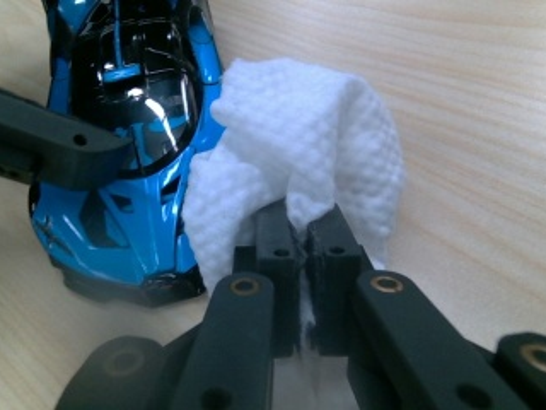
What distance separates the spot at (19, 289) from the folded white wipe near (302, 146)?
1) 17 cm
2) 10 cm

2) 10 cm

Quick one: depth of the folded white wipe near (302, 146)?
1) 8 cm
2) 33 cm
3) 12 cm
4) 20 cm

1) 8 cm

The spot at (476, 57) and the spot at (273, 103): which one is nearer to the camera?
1) the spot at (273, 103)
2) the spot at (476, 57)

1) the spot at (273, 103)

Tell me the distance from the viewpoint to the spot at (145, 224).
1) 15 cm
2) 10 cm

2) 10 cm

i need the depth for the spot at (19, 289)
1) 33 cm
2) 20 cm
3) 12 cm

3) 12 cm

is the camera less than 30 cm away from the spot at (21, 193)
1) Yes
2) No

1) Yes

